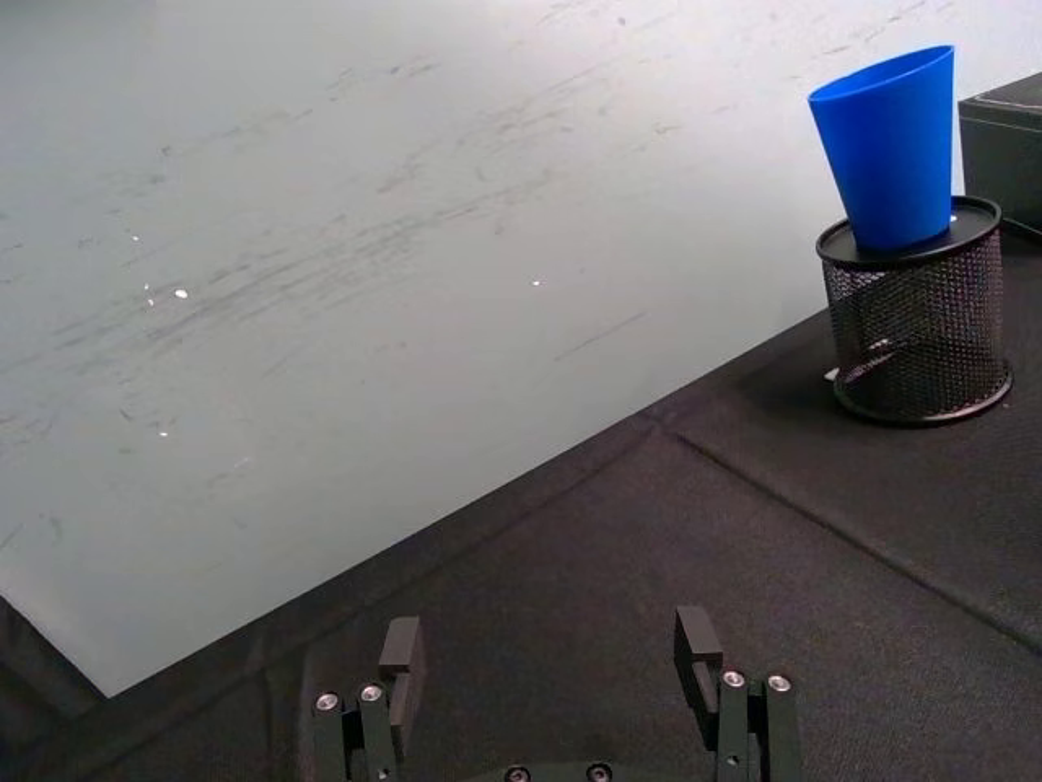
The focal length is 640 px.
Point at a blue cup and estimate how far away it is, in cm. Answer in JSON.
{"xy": [884, 114], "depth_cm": 29.3}
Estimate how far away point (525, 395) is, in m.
0.740
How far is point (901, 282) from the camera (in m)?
0.318
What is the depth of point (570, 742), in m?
0.258
